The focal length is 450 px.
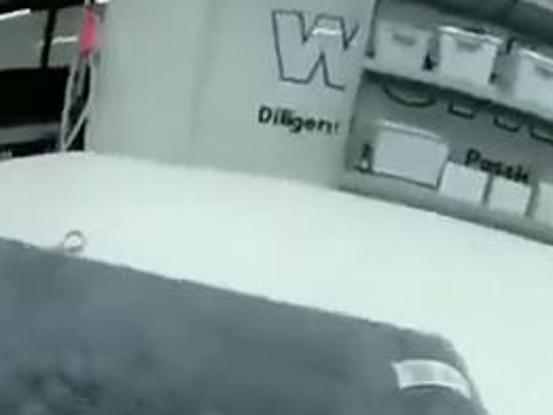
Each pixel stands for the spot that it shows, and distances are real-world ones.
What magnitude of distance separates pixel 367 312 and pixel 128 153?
2.68 metres

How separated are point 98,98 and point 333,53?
4.955 feet

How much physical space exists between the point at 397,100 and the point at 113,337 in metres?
2.60

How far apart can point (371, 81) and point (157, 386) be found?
8.598 ft

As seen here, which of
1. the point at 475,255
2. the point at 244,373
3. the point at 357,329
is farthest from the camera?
the point at 475,255

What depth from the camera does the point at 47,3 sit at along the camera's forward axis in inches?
131.29

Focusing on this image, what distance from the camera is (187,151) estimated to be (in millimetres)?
2771

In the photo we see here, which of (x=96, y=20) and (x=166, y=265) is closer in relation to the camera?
(x=166, y=265)

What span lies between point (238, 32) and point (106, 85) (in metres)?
0.90

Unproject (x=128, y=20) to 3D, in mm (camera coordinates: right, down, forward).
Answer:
(-944, -1252, 2627)

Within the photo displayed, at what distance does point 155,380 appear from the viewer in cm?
21.2

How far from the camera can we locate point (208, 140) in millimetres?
2843

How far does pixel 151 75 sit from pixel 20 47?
1846mm

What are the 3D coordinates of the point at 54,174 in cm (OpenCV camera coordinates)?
(-43.5, -8.1, 80.9)

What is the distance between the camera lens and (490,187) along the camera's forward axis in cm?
219.3

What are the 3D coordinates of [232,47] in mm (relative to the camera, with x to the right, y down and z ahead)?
(-281, -1026, 2719)

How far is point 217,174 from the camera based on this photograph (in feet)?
3.40

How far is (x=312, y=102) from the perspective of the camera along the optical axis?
2.72 metres

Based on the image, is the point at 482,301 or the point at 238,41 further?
the point at 238,41

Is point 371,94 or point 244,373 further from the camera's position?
point 371,94

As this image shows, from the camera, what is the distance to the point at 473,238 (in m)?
0.82

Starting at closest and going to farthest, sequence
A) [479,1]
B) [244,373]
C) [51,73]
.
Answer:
1. [244,373]
2. [479,1]
3. [51,73]

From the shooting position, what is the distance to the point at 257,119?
109.57 inches
